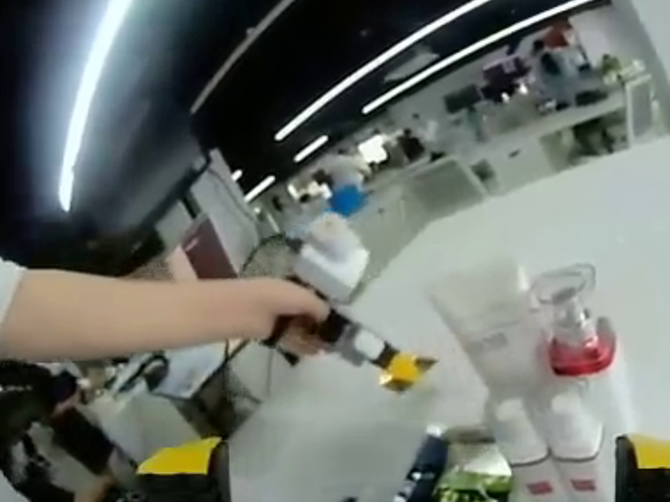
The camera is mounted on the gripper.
> Please report the distance between the lens and the spot at pixel (489,421). No need to be exact.
0.2 m
> I'm trying to tell which is farther from the camera, the white bottles at (554,446) or the spot at pixel (399,11).
The spot at pixel (399,11)
> I need to know: is the spot at pixel (284,317) nearer the camera than the spot at pixel (256,25) is?
Yep
> For this image, determine the depth of the spot at pixel (383,221). No need to be exact.
2.9 m
> What's the distance from my viewpoint to the spot at pixel (346,386)? No need to be exact.
0.6 m
> Distance from camera to the spot at pixel (603,30): does it exceed 6.2 m?
Nope
> Distance between the white bottles at (554,446) and the spot at pixel (346,386) please
No need to be exact.
0.4 m
